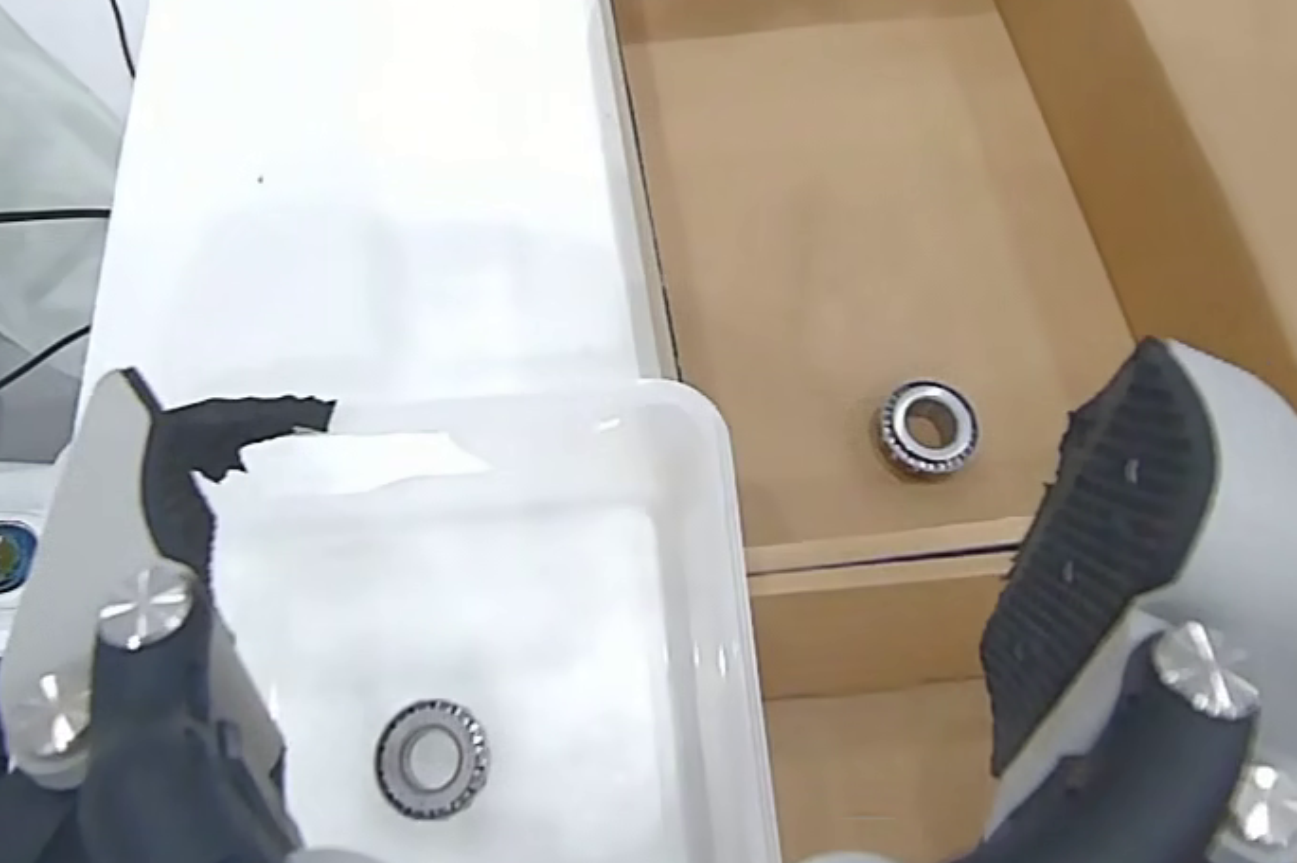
Estimate the camera's range to the bearing. Answer: The camera is 0.300 metres from the bearing.
Is the bearing's width under 0.09 metres? Yes or no? Answer: yes
